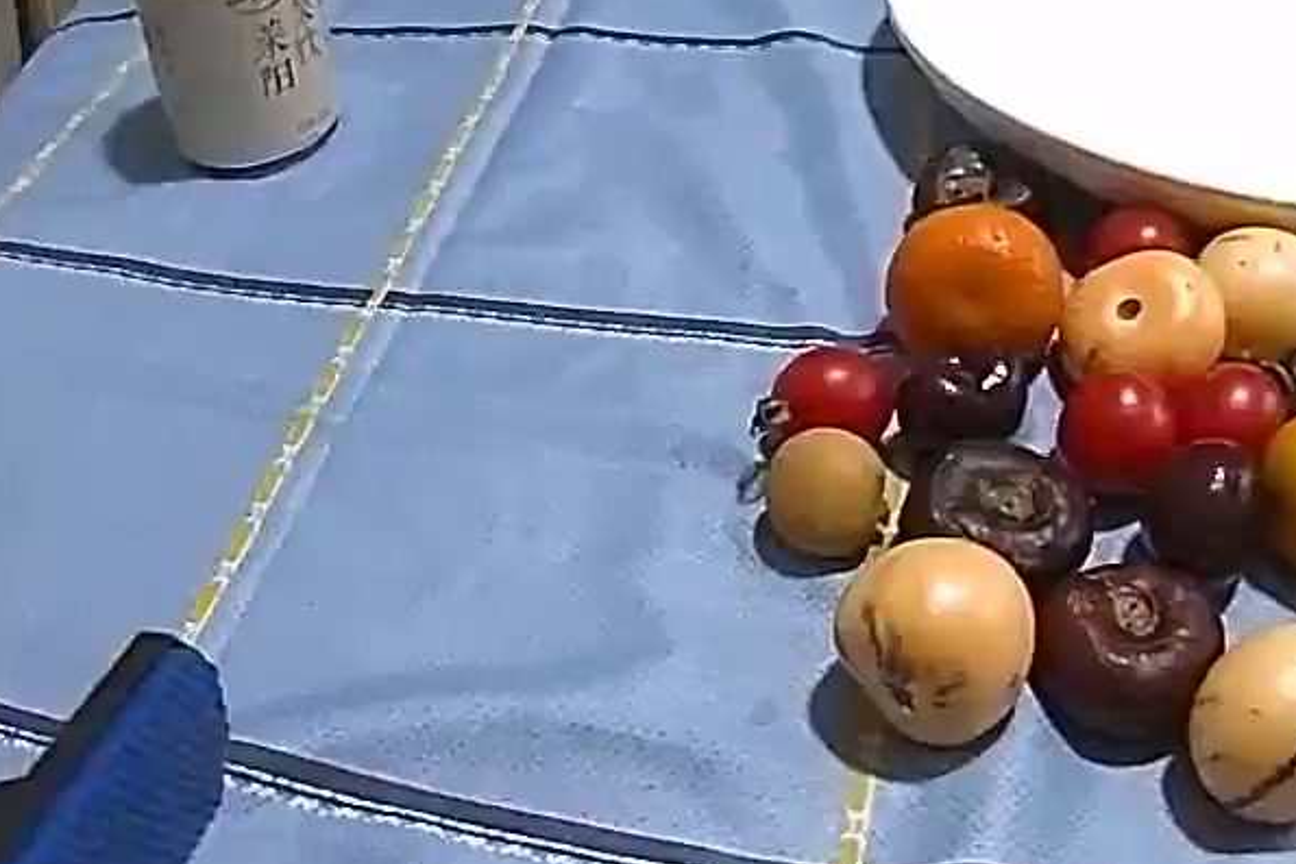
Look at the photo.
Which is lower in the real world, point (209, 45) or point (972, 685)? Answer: point (972, 685)
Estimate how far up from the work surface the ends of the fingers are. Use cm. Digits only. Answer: 12.7
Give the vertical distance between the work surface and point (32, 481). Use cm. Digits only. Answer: 0.0
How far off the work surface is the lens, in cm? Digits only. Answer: 23.2
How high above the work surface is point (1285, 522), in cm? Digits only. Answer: 1.5
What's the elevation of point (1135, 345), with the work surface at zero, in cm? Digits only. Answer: 2.3
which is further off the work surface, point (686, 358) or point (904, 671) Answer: point (904, 671)
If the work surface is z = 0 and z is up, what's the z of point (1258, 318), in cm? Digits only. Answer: 2.0
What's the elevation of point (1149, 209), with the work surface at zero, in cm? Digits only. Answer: 2.7
